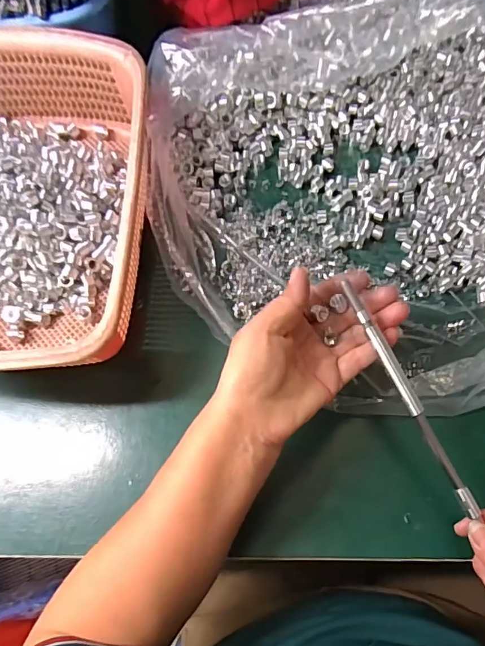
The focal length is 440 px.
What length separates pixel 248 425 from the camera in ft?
0.982

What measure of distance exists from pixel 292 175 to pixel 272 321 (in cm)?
21.7

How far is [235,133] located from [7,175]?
0.670ft

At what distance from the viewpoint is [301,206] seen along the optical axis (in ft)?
1.521

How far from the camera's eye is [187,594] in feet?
0.972

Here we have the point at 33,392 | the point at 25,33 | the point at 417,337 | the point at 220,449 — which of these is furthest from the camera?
the point at 25,33

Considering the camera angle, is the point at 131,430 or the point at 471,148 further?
the point at 471,148

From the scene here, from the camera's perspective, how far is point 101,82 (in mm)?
481

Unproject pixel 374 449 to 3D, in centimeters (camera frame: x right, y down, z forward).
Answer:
(11.8, 11.3, 36.5)

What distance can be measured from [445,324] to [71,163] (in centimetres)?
37.1

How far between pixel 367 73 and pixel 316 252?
19.2cm

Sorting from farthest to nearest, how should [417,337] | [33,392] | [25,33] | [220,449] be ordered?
[25,33] > [33,392] > [417,337] > [220,449]

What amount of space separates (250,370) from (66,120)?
0.344 meters

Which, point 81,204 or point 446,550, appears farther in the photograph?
point 81,204

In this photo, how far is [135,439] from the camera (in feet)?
1.279

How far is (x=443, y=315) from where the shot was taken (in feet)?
1.297

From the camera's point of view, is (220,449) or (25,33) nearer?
(220,449)

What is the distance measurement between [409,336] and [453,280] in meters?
0.078

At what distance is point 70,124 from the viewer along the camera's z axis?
1.677 ft

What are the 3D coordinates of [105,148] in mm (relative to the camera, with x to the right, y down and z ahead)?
(-121, -153, 497)

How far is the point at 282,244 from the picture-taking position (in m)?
0.445

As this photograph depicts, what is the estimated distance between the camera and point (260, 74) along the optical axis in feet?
1.598

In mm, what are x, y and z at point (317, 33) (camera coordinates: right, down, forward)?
(79, -266, 491)
